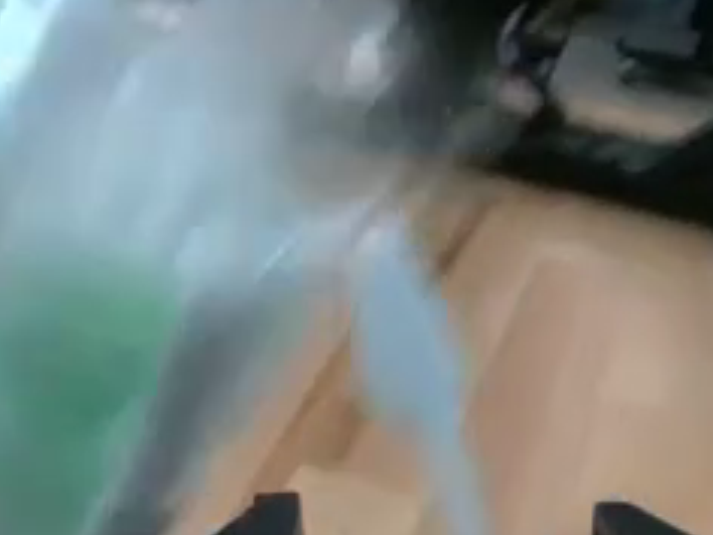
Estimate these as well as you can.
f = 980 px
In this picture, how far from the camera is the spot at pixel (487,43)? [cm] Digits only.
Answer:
55.6
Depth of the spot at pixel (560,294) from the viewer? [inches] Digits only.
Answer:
17.5
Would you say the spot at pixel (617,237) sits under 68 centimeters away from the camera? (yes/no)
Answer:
yes
